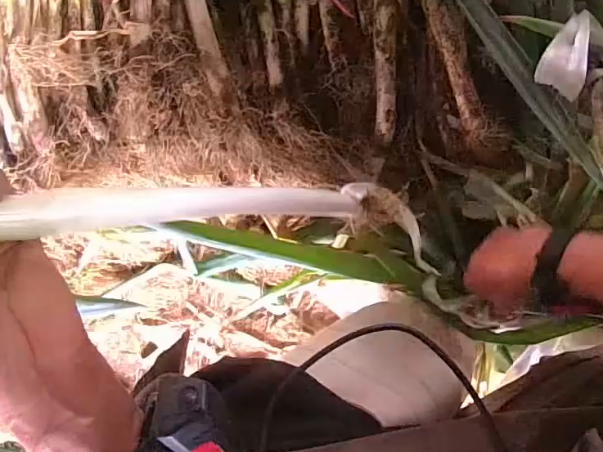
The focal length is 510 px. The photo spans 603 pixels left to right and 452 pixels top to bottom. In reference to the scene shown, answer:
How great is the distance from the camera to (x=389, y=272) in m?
0.58

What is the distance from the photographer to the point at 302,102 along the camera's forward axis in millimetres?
602

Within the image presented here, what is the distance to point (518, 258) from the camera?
0.43 meters

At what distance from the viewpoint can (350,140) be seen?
604 millimetres

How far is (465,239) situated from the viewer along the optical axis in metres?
0.59

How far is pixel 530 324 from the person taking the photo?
0.54m

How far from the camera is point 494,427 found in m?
0.32

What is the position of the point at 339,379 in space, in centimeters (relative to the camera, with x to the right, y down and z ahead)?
(2.8, 13.1, 42.0)

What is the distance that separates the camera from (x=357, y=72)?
582 millimetres

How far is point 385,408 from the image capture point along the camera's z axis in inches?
15.64
